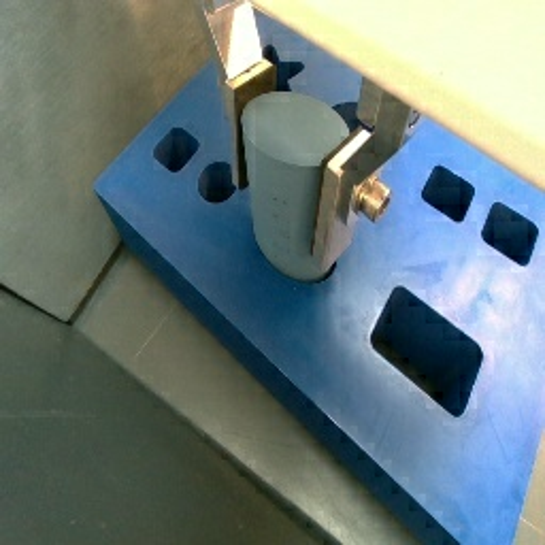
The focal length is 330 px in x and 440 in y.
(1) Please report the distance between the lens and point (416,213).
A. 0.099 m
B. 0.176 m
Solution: B
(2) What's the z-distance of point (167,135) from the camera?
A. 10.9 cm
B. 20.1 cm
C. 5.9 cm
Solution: B
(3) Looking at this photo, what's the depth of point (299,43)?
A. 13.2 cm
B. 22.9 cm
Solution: B
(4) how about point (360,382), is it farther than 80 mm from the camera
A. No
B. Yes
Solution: B
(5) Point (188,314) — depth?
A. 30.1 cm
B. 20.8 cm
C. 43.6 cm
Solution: B
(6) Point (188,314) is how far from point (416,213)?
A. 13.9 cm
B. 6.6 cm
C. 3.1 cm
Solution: A
